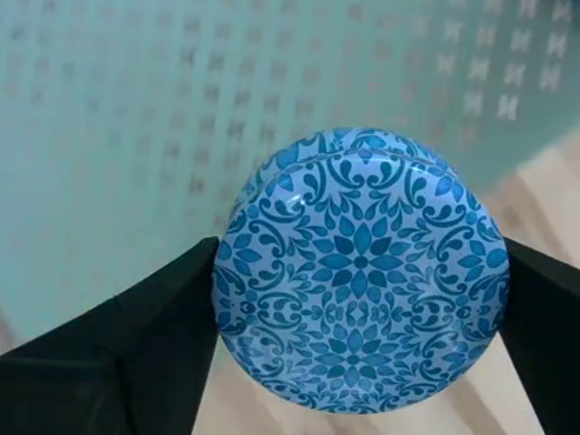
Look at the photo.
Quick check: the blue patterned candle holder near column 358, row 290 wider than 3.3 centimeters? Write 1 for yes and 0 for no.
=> 1
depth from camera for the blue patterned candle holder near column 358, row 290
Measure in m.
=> 0.088
